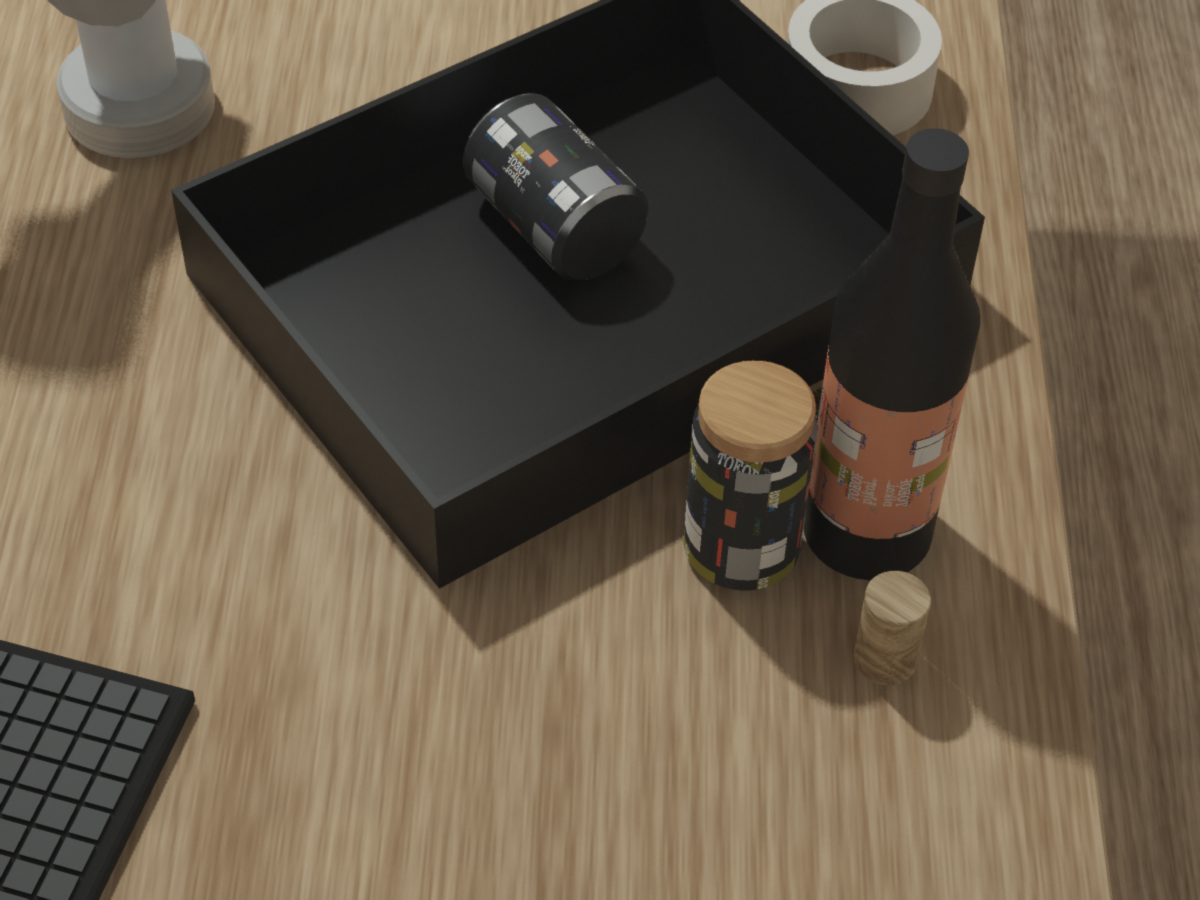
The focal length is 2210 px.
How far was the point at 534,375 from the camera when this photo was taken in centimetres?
136.4

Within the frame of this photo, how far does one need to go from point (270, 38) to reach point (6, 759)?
607 millimetres

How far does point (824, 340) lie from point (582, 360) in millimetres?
151

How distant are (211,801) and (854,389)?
404 mm

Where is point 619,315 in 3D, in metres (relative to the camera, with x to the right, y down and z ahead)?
(0.012, -0.085, 1.397)

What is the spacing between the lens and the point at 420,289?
140.8cm

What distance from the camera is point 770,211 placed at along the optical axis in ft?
4.78

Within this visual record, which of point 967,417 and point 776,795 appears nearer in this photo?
point 776,795

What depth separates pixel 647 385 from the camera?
1.36 m

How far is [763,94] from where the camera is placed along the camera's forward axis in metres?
1.50

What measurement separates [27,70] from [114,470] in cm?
37.1

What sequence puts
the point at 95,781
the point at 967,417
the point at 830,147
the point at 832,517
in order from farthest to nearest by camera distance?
the point at 830,147, the point at 967,417, the point at 832,517, the point at 95,781

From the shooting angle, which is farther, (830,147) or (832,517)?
(830,147)

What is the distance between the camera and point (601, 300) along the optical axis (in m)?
1.41

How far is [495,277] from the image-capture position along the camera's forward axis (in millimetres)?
1416

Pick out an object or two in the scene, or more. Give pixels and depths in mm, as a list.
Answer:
- jar (749, 475): 1179 mm

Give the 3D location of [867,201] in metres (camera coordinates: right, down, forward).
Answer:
(0.176, -0.163, 1.451)

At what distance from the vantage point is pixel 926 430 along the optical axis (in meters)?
1.17
